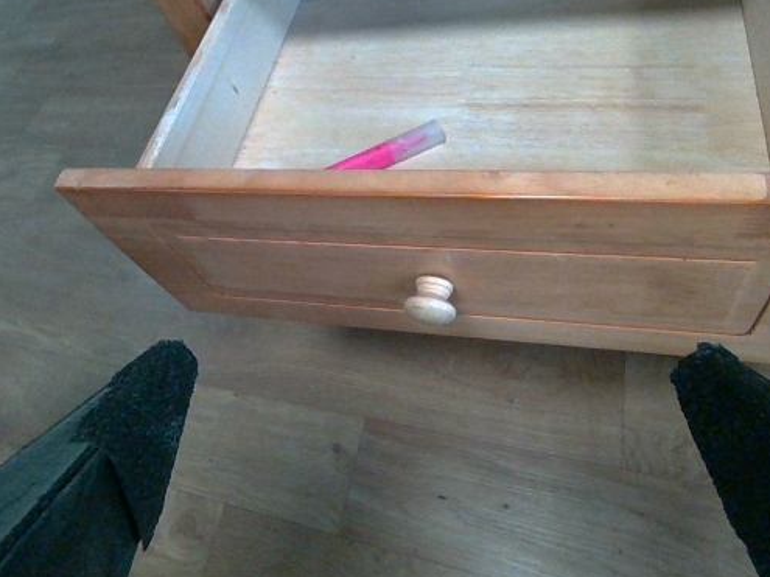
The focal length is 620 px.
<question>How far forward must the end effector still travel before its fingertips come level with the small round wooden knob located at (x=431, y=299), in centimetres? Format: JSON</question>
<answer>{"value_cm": 16.3}</answer>
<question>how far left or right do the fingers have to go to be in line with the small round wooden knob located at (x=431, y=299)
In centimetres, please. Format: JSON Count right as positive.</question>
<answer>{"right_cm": 2.1}</answer>
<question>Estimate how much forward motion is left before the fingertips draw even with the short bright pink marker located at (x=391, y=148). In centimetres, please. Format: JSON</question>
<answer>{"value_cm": 29.2}</answer>
